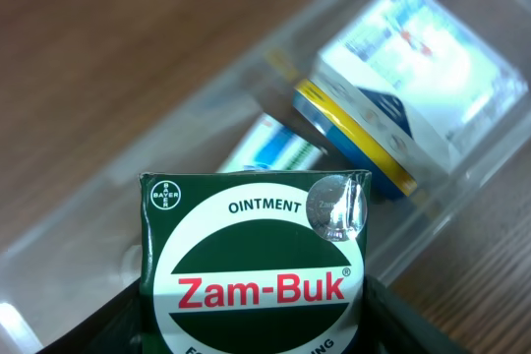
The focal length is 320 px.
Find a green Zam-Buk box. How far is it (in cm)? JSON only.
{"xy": [254, 236], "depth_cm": 8.3}
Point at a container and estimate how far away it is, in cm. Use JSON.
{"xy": [68, 265], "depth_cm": 24.4}
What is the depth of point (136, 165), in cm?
26.1
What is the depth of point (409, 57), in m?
0.196
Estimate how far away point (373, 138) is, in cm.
22.9
